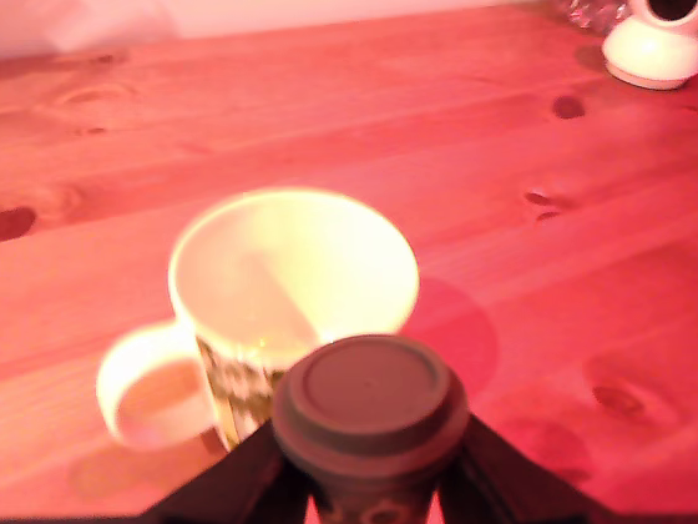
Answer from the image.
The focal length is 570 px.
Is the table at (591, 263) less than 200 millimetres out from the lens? no
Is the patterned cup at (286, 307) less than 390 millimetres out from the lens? yes
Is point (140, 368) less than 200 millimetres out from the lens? yes
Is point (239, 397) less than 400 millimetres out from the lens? yes
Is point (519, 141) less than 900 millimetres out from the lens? yes
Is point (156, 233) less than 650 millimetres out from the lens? yes
